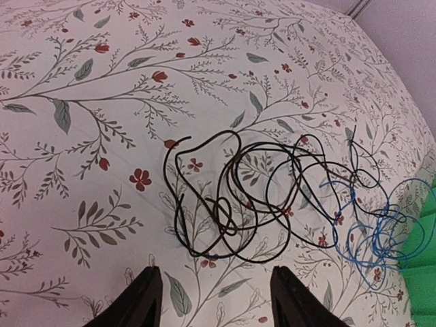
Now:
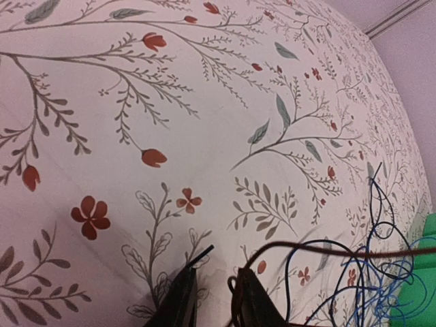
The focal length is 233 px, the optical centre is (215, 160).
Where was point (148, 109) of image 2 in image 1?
[163, 118]
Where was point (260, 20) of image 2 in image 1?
[233, 39]
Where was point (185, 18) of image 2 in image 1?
[177, 55]
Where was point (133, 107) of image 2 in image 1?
[155, 119]
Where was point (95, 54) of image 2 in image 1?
[126, 92]
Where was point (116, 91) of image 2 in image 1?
[143, 111]
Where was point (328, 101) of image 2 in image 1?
[298, 86]
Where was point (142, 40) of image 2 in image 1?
[152, 78]
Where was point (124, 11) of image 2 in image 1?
[136, 60]
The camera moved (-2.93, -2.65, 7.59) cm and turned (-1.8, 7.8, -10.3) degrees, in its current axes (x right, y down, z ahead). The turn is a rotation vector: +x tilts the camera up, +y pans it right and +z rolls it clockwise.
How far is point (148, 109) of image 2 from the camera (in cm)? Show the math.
In image 1: (163, 118)
Lens distortion: small
Without the rotation = (163, 118) rotated by (1.8, -7.8, 10.3) degrees = (138, 97)
Parallax in y = 97 − 109 = -12 px
Pixels from centre = 97 − 160 = -63 px
Depth = (focal length × move down − pixels from centre × move ahead) ÷ parallax = (233 × (-2.65) − (-63) × 7.59) ÷ (-12) = (-617.45 − (-478.17)) ÷ (-12) = -139.28 ÷ (-12) = 11.6 cm
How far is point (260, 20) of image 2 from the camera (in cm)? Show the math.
In image 1: (233, 39)
Lens distortion: too large to triangulate
Depth ≈ 19.6 cm
